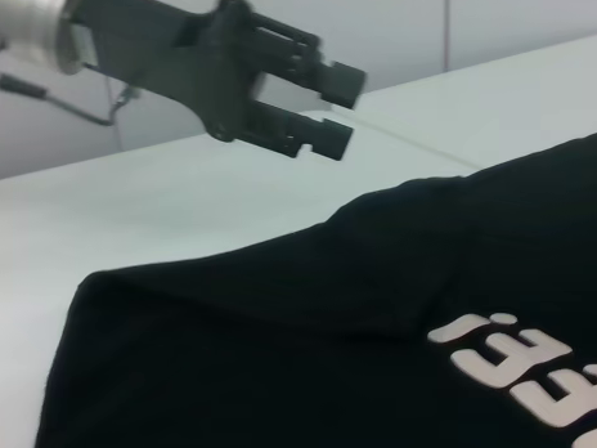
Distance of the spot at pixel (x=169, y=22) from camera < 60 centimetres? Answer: yes
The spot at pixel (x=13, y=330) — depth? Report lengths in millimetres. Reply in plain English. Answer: The range from the camera to the spot at pixel (x=13, y=330) is 465 millimetres.
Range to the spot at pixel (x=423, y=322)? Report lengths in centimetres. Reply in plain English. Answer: The estimated depth of the spot at pixel (x=423, y=322) from the camera is 42.6 centimetres.
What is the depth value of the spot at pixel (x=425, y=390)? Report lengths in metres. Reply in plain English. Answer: The distance between the lens and the spot at pixel (x=425, y=390) is 0.370 metres.
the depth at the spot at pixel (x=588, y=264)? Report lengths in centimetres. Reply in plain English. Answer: Looking through the camera, the spot at pixel (x=588, y=264) is about 46.9 centimetres away.
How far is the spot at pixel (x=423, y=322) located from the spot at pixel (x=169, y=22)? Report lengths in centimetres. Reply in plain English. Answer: The direct distance between the spot at pixel (x=423, y=322) and the spot at pixel (x=169, y=22) works out to 22.5 centimetres.
